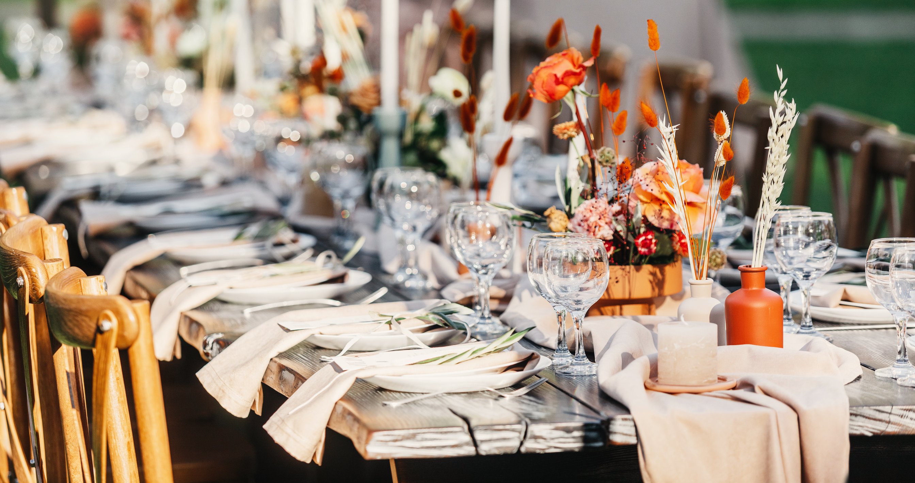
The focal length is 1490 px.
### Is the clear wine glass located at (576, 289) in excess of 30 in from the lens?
yes

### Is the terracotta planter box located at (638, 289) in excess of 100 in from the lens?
no

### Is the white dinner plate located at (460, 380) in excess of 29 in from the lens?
yes

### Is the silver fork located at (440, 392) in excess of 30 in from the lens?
yes

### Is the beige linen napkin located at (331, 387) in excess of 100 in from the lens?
no

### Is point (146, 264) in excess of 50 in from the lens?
yes

